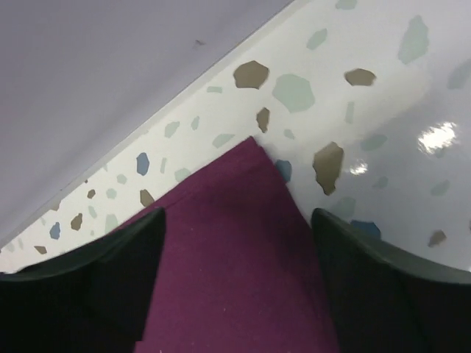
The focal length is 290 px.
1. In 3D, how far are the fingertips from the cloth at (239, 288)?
Around 5.4 centimeters to the cloth at (239, 288).
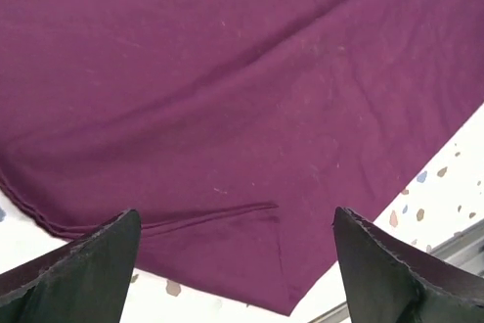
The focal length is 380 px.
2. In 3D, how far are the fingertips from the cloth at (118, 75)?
Around 18.8 centimeters to the cloth.
